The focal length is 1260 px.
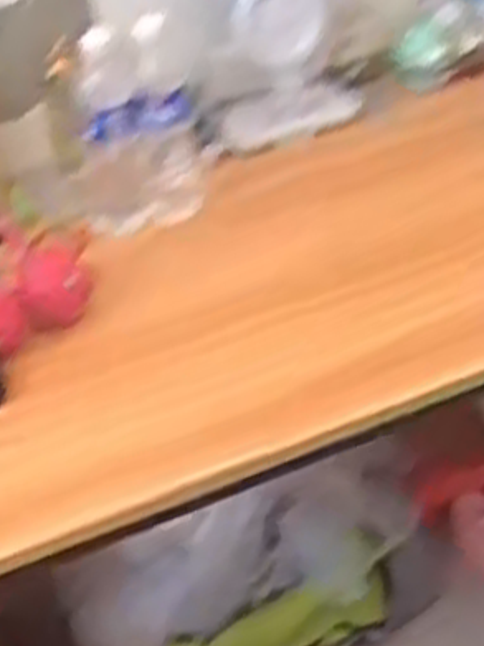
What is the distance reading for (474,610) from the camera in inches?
77.93

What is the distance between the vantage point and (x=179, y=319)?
5.197 feet

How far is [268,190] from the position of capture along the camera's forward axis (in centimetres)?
165.3

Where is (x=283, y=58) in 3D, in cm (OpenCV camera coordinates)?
(5.0, -32.2, 162.5)

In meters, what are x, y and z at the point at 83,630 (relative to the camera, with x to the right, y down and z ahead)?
(-0.213, 0.411, 1.654)

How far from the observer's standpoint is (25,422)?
1.255 meters

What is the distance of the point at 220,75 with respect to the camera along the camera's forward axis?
166.0 centimetres

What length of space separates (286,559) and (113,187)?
658mm

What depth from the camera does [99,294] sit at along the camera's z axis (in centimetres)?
149.2

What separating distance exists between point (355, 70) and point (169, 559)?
26.94 inches

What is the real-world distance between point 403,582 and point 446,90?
733mm

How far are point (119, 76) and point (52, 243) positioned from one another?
19.6cm

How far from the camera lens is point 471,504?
210.8 centimetres

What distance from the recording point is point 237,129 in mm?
1765

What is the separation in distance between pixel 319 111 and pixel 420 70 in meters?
0.153

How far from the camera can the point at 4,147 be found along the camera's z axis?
1.466 metres

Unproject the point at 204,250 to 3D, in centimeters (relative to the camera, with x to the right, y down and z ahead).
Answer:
(-4.8, -8.9, 160.4)
